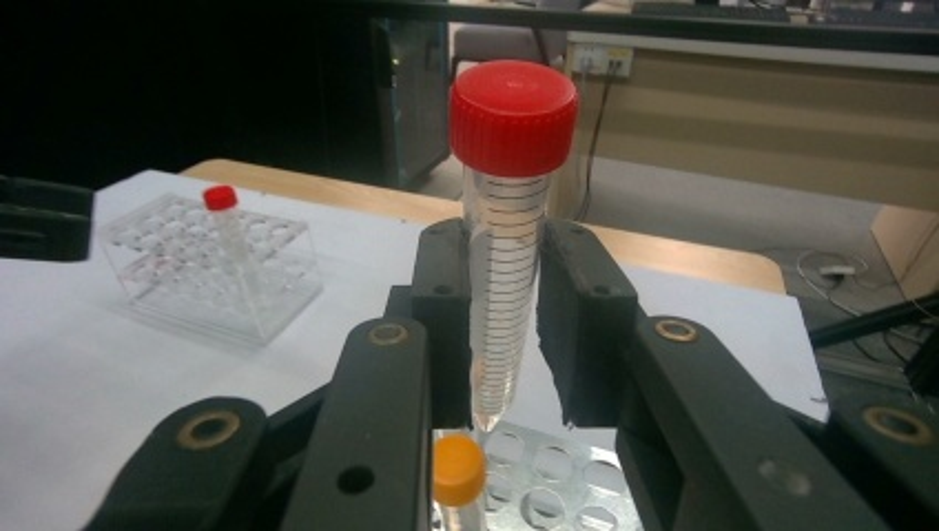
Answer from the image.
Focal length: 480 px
The true width of the red cap located at (512, 98) is 0.018 meters.
Measured from the camera, the red cap located at (512, 98) is 0.067 meters away.
